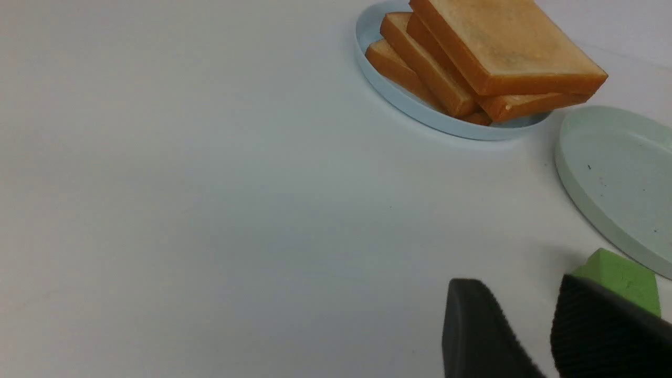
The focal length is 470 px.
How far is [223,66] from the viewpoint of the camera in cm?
35.5

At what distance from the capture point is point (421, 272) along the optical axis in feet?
0.909

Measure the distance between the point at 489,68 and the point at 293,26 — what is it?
18.9 cm

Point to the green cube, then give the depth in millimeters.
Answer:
[622, 275], 271 millimeters

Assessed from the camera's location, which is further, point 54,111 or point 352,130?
point 352,130

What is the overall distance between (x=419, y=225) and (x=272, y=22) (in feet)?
0.765

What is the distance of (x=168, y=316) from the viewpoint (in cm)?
21.9

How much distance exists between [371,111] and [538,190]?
0.460 ft

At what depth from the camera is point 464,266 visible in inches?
11.40

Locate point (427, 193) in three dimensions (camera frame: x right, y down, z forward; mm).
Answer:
(61, -1, 324)

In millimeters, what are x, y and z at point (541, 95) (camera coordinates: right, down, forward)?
(147, -72, 346)

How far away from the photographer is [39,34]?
1.055 feet

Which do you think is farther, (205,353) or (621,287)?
(621,287)

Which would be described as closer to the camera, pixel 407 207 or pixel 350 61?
pixel 407 207

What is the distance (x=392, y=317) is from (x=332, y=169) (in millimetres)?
108

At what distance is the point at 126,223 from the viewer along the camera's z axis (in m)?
0.244

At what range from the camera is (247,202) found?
0.275 m

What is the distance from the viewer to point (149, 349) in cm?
20.7
